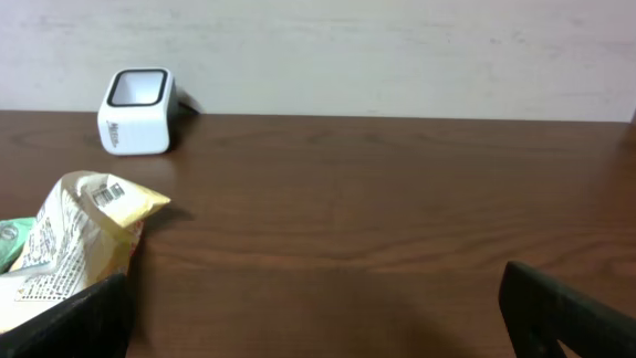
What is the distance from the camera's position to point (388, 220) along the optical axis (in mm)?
372

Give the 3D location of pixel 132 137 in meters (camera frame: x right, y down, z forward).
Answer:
(-0.240, -0.054, 0.456)

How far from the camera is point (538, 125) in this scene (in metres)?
0.57

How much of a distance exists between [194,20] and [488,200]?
46.8 cm

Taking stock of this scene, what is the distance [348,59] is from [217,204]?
0.31 m

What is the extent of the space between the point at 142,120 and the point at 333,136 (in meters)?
0.26

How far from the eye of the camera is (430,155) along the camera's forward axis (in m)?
0.49

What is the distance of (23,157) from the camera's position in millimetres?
466

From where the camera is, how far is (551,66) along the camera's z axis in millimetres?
545

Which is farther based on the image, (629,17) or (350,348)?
(629,17)

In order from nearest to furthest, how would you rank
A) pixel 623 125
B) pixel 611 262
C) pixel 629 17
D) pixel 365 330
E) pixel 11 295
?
1. pixel 11 295
2. pixel 365 330
3. pixel 611 262
4. pixel 629 17
5. pixel 623 125

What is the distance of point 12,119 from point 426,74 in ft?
2.20

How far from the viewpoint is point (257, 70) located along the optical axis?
0.56 m

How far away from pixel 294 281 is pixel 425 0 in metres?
0.43

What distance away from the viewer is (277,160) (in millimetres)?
468

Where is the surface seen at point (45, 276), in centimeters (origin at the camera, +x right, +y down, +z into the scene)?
(-16.5, 5.9, 21.4)

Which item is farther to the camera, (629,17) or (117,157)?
(629,17)

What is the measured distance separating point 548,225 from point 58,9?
27.70 inches

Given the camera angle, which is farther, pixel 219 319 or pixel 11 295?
pixel 219 319

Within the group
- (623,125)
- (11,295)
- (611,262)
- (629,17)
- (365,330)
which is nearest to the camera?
(11,295)

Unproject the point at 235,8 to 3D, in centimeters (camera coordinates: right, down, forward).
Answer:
(-12.0, -24.7, 50.9)

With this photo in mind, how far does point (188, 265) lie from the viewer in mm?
314

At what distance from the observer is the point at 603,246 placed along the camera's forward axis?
13.55 inches
